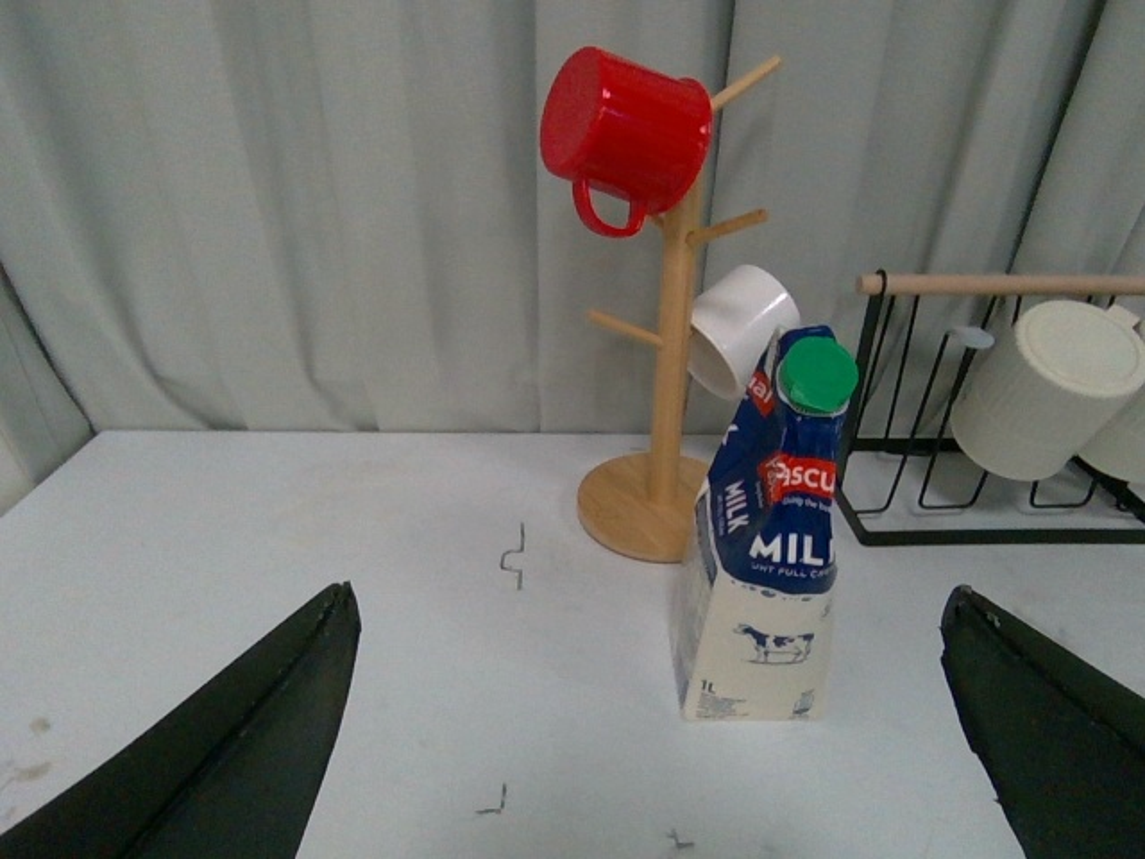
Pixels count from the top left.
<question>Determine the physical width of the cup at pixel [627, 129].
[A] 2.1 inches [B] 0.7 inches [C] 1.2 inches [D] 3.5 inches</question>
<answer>D</answer>
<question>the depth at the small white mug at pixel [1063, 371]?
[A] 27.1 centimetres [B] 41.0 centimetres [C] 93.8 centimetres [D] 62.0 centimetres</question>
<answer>B</answer>
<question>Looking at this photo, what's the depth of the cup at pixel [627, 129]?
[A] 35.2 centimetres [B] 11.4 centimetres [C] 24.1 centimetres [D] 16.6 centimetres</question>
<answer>A</answer>
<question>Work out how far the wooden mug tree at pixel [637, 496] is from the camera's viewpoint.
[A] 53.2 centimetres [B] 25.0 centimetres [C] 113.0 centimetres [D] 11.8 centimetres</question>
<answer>A</answer>
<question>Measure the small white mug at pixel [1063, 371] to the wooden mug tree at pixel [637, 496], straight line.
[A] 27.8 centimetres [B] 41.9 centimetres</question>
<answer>A</answer>
